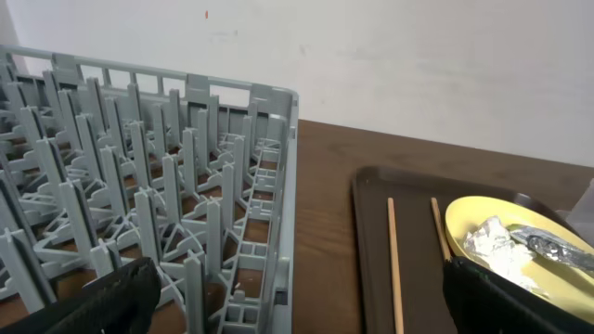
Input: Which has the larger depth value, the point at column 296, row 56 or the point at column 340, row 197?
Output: the point at column 296, row 56
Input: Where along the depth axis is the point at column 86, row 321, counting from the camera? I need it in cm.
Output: 6.3 centimeters
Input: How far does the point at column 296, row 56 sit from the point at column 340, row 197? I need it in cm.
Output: 28.2 centimeters
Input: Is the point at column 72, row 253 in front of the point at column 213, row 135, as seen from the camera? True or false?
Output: true
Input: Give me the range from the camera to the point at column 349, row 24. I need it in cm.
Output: 51.0 centimeters
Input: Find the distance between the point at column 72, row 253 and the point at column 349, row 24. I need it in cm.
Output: 49.2 centimeters
